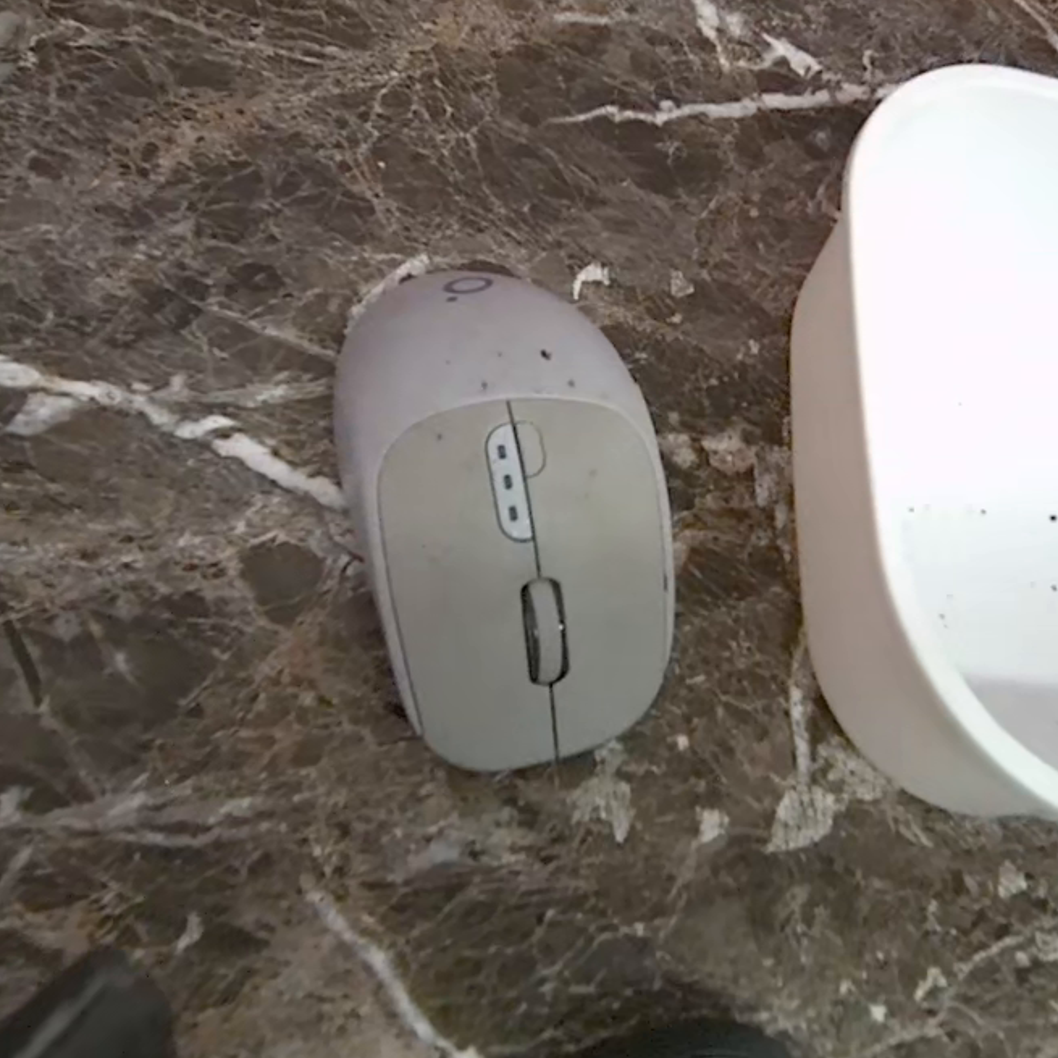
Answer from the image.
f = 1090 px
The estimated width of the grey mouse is 2.4 in.
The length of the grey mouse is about 3.9 in.
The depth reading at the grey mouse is 8.5 in.
